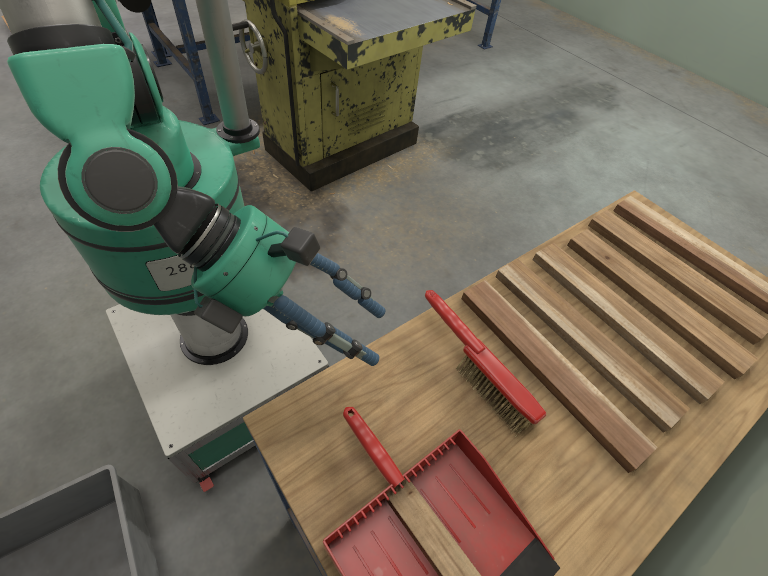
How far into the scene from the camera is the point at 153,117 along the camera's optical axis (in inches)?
27.21

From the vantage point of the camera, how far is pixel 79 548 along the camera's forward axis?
3.984 ft

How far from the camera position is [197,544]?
1.246m

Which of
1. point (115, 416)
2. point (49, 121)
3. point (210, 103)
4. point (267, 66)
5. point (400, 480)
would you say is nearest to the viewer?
point (49, 121)

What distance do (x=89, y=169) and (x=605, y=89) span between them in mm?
3733

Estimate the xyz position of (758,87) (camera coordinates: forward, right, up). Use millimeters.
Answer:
(3246, 2829, 1514)

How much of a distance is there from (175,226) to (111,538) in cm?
130.6

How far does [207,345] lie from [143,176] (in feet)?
3.104

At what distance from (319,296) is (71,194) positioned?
1505 mm

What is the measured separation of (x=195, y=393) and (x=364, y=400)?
694mm

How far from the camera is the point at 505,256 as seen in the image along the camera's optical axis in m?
2.064

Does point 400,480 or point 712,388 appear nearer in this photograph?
point 400,480

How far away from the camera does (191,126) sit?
91.8 centimetres

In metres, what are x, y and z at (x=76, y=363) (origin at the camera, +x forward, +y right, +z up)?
(1.557, -1.114, -0.273)

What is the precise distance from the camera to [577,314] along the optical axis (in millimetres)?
833

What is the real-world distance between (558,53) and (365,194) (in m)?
2.481

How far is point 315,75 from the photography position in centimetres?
187.0

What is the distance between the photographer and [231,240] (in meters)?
0.399

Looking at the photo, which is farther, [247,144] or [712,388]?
[247,144]

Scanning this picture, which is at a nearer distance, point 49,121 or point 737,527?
point 49,121

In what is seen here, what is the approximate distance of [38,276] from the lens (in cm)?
177.7

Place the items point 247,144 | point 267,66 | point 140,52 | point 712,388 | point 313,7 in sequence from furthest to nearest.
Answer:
point 267,66
point 313,7
point 247,144
point 712,388
point 140,52

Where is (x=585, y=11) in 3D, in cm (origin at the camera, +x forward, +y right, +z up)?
(400.9, 188.0, 257.9)
